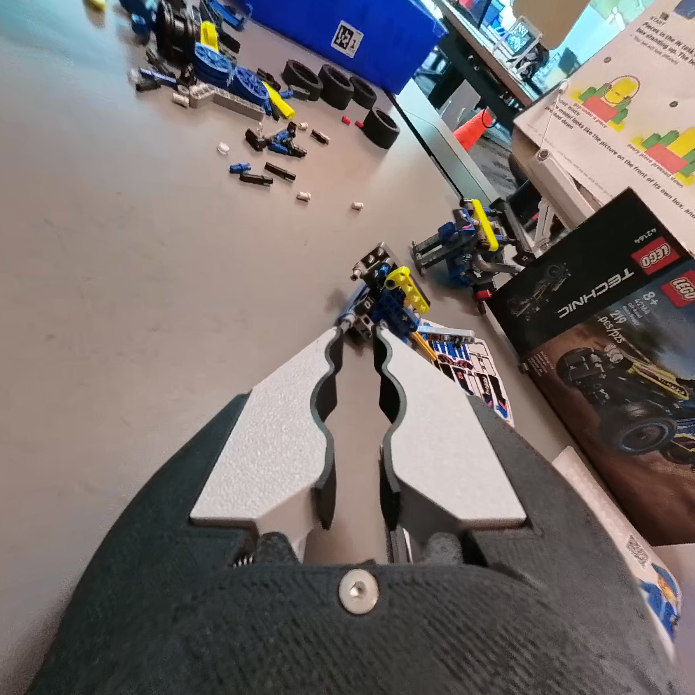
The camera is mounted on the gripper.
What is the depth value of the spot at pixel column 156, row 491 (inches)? Approximately 2.7 in
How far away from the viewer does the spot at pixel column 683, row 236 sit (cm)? Approximately 30.2 cm
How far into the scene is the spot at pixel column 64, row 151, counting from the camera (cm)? Approximately 18.0 cm
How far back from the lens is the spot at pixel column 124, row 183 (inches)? Approximately 7.5 in
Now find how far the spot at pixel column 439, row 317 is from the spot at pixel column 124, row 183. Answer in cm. Approximately 23.3 cm
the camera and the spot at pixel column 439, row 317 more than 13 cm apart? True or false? True
